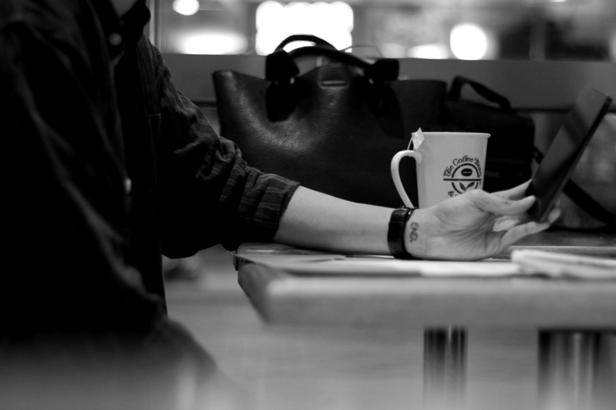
(1) Next, the distance between the white coffee mug located at 443,165 and the black wristwatch located at 399,232. In m, please. Roughly is fine. Reply in plain English.
Solution: The white coffee mug located at 443,165 and the black wristwatch located at 399,232 sit about 0.15 metres from each other.
(2) depth from camera for the tablet
In m, please. Roughly is fine. Reply in plain English.
Solution: The distance from the camera to the tablet is 1.16 metres.
(3) I want the one farther from the camera, the white coffee mug or the spot at 69,139. Reply in plain English.
Solution: Comparing how far the white coffee mug and the spot at 69,139 are from the camera, the farther is the white coffee mug.
(4) the black wristwatch further than 0.64 metres from cam
Return a boolean.
Solution: true
(5) State how much farther from the camera the spot at 614,129 is than the spot at 326,313. In m, please. Roughly is fine. Reply in plain English.
Solution: The distance from the camera to the spot at 614,129 minus the distance to the spot at 326,313 comes out to 0.91 metres.
